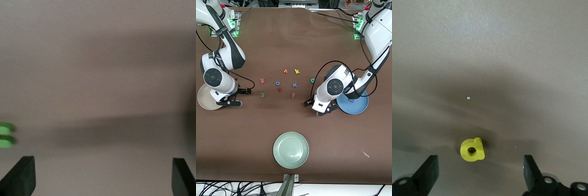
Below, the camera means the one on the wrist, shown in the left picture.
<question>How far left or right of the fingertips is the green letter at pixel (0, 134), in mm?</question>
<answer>Roughly 108 mm left.</answer>
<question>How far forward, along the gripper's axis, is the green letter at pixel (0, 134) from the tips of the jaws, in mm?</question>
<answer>68 mm forward.</answer>
